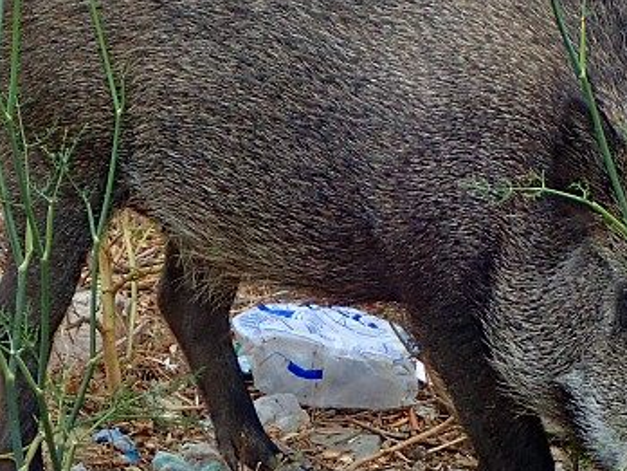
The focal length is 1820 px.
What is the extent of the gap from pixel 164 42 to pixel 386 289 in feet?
2.28

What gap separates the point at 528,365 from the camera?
11.5 feet

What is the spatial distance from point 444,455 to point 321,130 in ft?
3.67

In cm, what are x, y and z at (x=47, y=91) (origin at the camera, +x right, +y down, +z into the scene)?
(-57, -31, 394)

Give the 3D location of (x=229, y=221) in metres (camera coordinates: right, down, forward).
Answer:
(-0.18, -0.03, 3.88)

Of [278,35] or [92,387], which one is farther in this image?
[92,387]

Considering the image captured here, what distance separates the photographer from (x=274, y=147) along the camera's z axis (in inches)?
148

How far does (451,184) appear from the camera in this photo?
11.6 feet

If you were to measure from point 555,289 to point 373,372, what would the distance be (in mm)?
1325

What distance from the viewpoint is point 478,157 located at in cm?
352

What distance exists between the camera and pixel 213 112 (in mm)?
3804

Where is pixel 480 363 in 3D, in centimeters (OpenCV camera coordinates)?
(33, 25, 358)

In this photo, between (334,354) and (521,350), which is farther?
(334,354)

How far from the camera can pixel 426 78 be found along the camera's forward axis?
3.59 meters

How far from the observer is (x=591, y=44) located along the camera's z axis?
11.5ft

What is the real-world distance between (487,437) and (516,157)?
0.56 meters

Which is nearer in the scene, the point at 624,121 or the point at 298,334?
the point at 624,121

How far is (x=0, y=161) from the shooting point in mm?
3812

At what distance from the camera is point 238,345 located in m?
4.96

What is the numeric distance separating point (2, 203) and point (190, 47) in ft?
1.68

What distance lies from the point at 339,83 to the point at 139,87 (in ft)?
1.51
